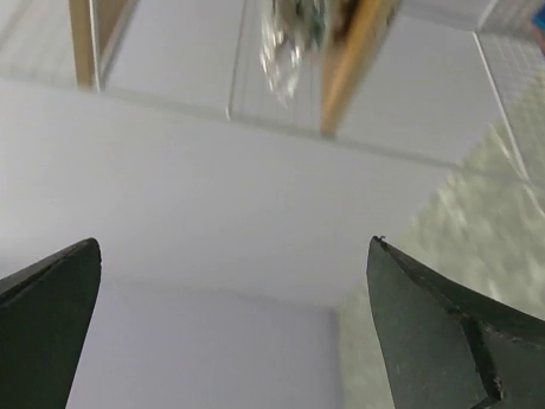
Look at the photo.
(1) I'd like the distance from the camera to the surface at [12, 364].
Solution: Its depth is about 0.094 meters.
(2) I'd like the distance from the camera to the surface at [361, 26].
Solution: Its depth is about 0.272 meters.
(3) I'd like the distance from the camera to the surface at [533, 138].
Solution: Its depth is about 0.485 meters.
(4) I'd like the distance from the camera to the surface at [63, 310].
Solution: Its depth is about 0.118 meters.
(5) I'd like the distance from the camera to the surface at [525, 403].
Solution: Its depth is about 0.066 meters.
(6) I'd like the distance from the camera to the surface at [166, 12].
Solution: Its depth is about 0.467 meters.
